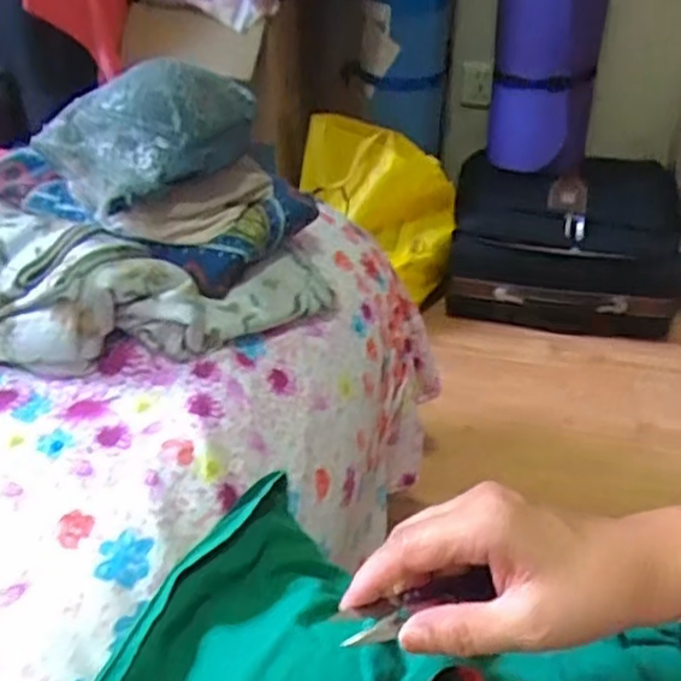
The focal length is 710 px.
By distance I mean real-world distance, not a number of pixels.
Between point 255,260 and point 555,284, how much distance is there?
890mm

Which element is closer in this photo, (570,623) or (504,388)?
(570,623)

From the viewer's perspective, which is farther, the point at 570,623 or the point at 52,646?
the point at 52,646

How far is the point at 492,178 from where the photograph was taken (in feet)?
4.715

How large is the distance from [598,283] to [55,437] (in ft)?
3.685

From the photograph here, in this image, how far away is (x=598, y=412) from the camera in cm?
122.5

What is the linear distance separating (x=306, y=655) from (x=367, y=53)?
1318mm

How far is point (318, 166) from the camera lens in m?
1.406

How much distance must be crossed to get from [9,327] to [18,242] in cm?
8.0

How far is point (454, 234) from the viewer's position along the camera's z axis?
1413mm

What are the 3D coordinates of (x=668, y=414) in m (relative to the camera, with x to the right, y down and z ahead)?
(0.563, 0.127, 1.226)

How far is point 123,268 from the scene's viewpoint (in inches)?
22.08

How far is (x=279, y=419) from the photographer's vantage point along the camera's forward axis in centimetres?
58.4

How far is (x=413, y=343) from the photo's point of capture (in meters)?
0.952

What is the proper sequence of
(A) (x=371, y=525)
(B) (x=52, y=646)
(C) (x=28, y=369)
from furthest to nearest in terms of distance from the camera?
1. (A) (x=371, y=525)
2. (C) (x=28, y=369)
3. (B) (x=52, y=646)

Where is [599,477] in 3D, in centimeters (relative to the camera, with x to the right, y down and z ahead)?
(41.6, 21.9, 114.3)

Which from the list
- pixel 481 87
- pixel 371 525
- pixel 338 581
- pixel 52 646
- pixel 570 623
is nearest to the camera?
pixel 570 623

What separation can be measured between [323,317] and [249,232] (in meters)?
0.105

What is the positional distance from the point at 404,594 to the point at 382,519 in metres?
0.506

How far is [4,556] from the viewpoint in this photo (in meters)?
0.438

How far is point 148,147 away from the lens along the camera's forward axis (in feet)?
1.931

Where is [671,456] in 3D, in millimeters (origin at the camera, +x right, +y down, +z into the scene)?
(538, 188, 1157)
